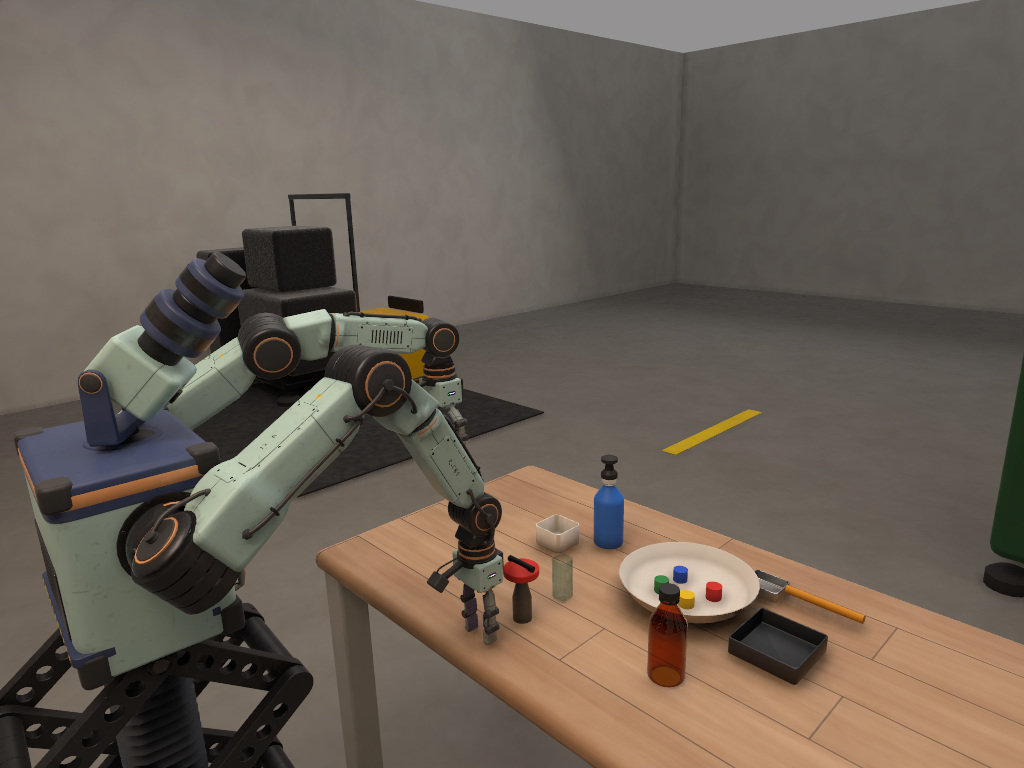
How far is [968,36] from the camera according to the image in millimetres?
7655

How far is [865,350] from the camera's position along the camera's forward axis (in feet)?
20.904

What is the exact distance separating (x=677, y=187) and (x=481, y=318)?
4.332 metres

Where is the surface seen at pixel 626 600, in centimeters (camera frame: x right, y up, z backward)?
(22.0, -41.6, -133.0)

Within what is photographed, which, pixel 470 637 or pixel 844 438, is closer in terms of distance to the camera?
pixel 470 637

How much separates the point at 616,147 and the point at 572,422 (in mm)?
6021

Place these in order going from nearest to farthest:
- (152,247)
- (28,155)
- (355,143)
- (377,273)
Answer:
(28,155) < (152,247) < (355,143) < (377,273)

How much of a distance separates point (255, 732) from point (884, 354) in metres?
6.409

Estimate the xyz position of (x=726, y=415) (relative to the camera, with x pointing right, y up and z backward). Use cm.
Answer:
(145.8, -21.4, -470.4)

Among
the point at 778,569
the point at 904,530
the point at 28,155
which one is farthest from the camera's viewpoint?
the point at 28,155

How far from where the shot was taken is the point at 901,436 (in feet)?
13.904

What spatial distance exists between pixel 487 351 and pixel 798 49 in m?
6.053

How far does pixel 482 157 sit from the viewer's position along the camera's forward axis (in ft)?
25.796

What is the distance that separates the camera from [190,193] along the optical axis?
227.42 inches

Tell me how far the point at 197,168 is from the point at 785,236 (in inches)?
293.86

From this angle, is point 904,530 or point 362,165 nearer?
point 904,530

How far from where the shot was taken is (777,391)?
520.7 centimetres

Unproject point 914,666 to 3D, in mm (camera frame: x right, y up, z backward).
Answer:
(657, -461, -1130)

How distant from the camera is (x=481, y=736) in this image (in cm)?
200.7

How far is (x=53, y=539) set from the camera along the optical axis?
83.6cm

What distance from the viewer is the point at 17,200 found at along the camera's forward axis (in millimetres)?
4977

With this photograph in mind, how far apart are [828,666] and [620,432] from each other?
10.857 ft
